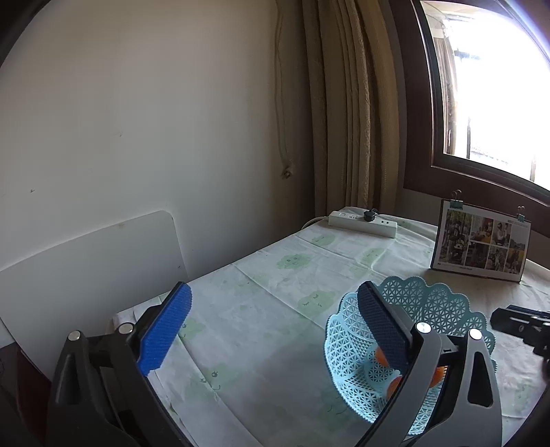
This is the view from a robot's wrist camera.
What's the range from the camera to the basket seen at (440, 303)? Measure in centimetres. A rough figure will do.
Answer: Looks like 21 centimetres.
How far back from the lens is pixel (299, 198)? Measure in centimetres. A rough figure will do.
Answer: 92 centimetres or so.
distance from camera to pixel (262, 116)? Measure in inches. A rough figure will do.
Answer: Roughly 27 inches.
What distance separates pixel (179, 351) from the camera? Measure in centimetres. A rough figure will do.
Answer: The camera is 21 centimetres from pixel (179, 351).
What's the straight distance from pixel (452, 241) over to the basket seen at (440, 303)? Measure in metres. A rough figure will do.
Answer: 0.19 metres or so.
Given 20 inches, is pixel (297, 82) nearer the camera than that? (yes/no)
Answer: No.
